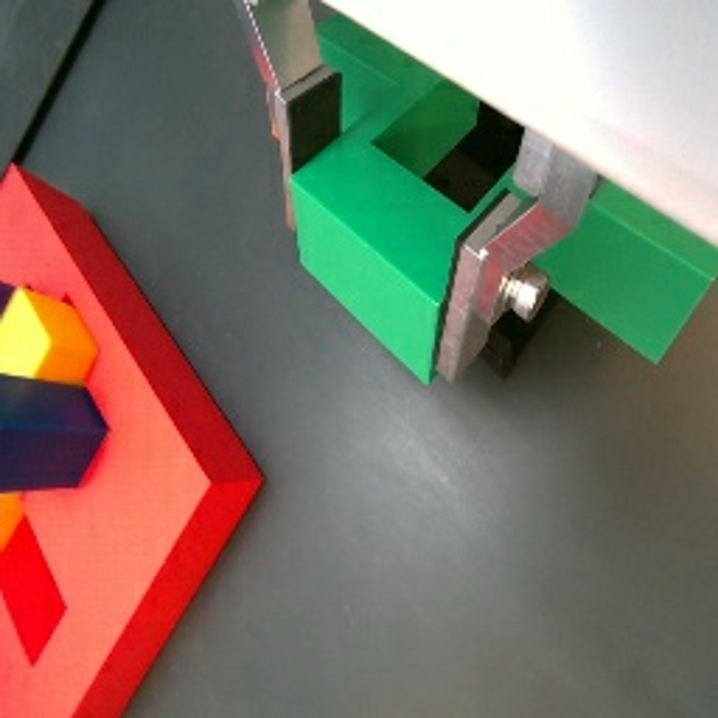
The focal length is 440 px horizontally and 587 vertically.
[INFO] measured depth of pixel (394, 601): 0.226 metres.
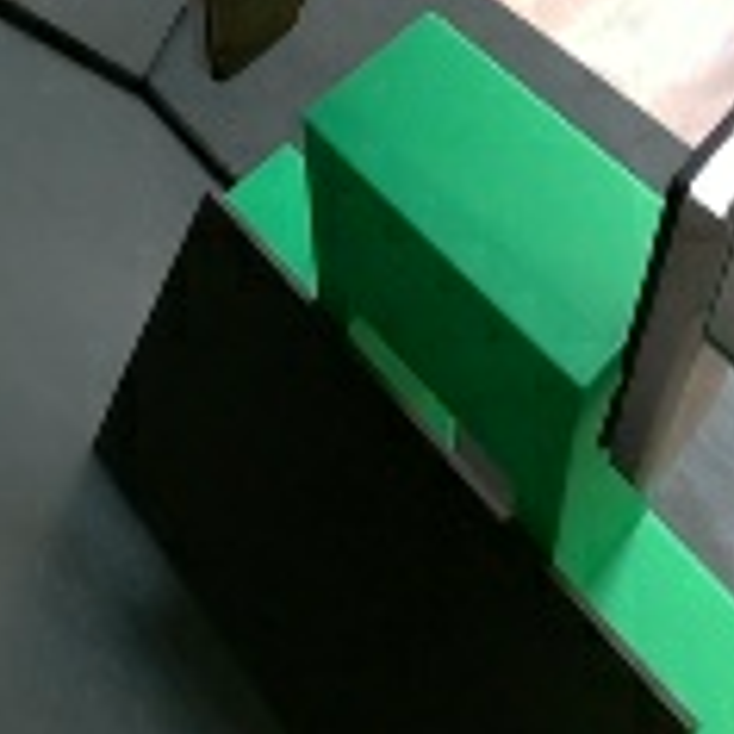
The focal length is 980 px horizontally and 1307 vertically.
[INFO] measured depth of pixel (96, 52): 0.502 metres.
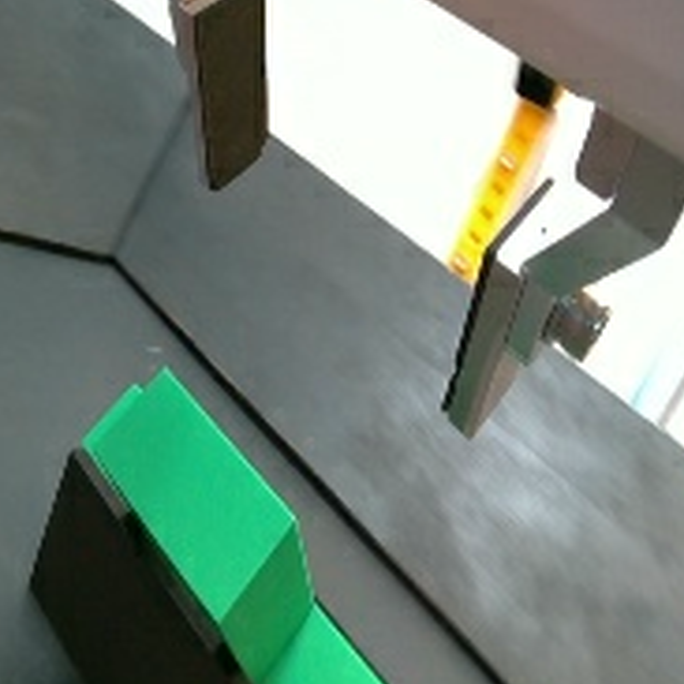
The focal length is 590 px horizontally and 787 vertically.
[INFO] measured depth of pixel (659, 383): 0.495 metres.
